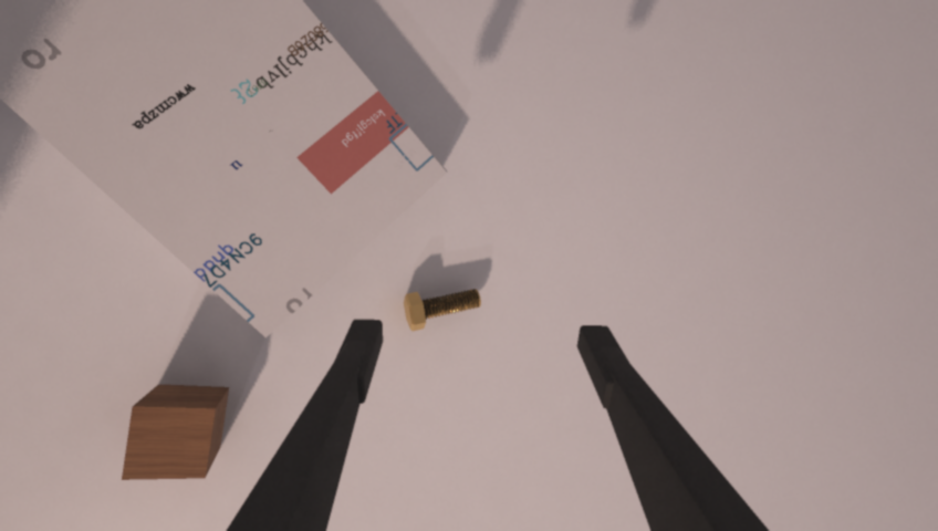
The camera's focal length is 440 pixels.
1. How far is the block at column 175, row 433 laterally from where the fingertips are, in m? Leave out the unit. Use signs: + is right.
-0.133
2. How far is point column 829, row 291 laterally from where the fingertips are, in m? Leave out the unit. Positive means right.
0.304
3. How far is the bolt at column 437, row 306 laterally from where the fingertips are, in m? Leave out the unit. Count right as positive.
-0.021
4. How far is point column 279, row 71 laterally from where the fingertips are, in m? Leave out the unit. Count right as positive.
-0.092
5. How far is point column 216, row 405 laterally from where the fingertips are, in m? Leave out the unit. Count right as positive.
-0.119
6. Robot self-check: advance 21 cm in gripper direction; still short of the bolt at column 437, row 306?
No
